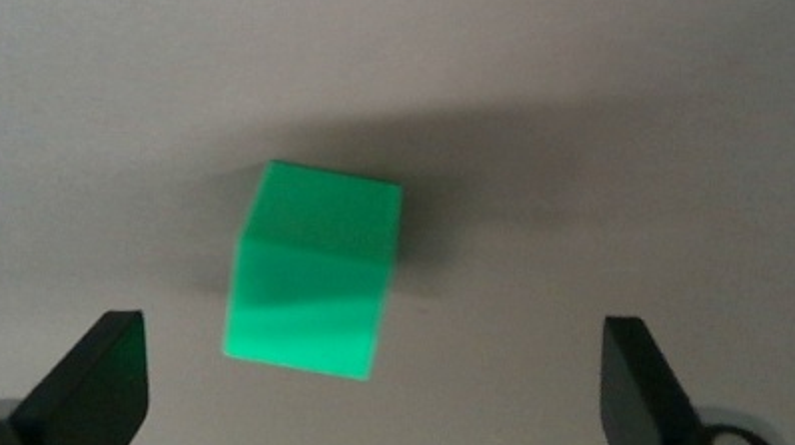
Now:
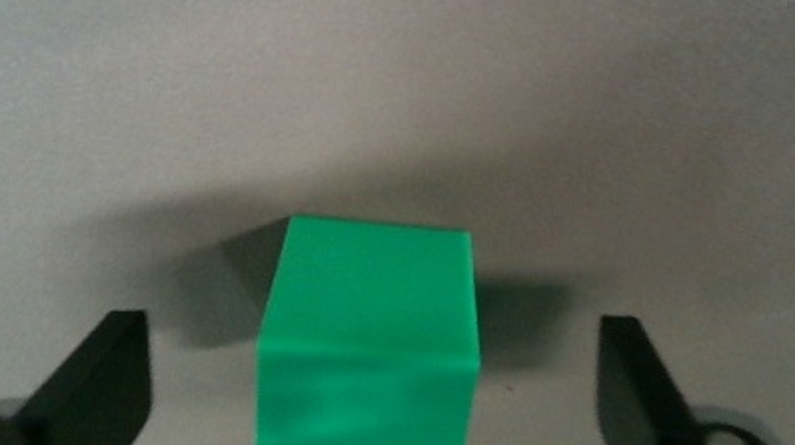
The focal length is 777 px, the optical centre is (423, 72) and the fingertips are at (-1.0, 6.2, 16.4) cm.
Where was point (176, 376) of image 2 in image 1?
[166, 273]
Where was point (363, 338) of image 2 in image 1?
[311, 244]
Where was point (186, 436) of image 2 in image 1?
[171, 314]
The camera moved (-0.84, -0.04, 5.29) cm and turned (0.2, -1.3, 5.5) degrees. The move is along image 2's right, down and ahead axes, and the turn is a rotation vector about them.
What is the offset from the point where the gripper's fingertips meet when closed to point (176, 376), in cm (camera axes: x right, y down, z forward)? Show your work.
Same point in image 1: (166, 273)
Lens distortion: small
Corrected for the turn = (166, 273) rotated by (-0.2, 1.3, -5.5) degrees = (206, 297)
Shift in y = 297 - 376 = -79 px
Pixels from centre = 297 - 72 = 225 px
Depth = (focal length * move down - pixels from centre * move ahead) / shift = (777 * (-0.04) - 225 * 5.29) / (-79) = (-31.08 - 1190.25) / (-79) = -1221.33 / (-79) = 15.5 cm
Right of the camera = (x - centre x) * depth / focal length = (176 - 423) * 15.5 / 777 = -4.9 cm
Down from the camera = (y - centre y) * depth / focal length = (376 - 72) * 15.5 / 777 = 6.1 cm
Offset = (right, down, depth) - fingertips = (-4.9, 6.1, 15.5) - (-1.0, 6.2, 16.4) = (-3.9, -0.1, -0.9) cm
Would closing now pinch that exact spot? maybe
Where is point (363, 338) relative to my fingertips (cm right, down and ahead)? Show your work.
Same point in image 1: (311, 244)
Lens distortion: small
Corrected for the turn = (311, 244) rotated by (-0.2, 1.3, -5.5) degrees = (346, 255)
Shift in y = 255 - 338 = -83 px
Pixels from centre = 255 - 72 = 183 px
Depth = (focal length * move down - pixels from centre * move ahead) / shift = (777 * (-0.04) - 183 * 5.29) / (-83) = (-31.08 - 968.07) / (-83) = -999.15 / (-83) = 12.0 cm
Right of the camera = (x - centre x) * depth / focal length = (363 - 423) * 12.0 / 777 = -0.9 cm
Down from the camera = (y - centre y) * depth / focal length = (338 - 72) * 12.0 / 777 = 4.1 cm
Offset = (right, down, depth) - fingertips = (-0.9, 4.1, 12.0) - (-1.0, 6.2, 16.4) = (0.1, -2.1, -4.4) cm
Would closing now pinch that exact spot? no
